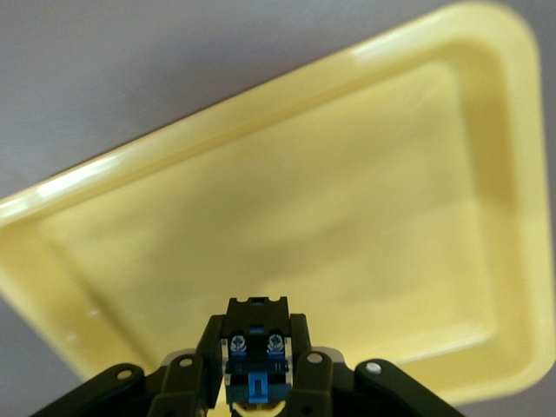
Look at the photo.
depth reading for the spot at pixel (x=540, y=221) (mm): 184
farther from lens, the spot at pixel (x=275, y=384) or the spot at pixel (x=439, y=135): spot at pixel (x=439, y=135)
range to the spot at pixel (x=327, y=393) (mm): 92
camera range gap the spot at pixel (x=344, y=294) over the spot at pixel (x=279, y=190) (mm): 33
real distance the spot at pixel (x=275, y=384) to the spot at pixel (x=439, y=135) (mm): 159
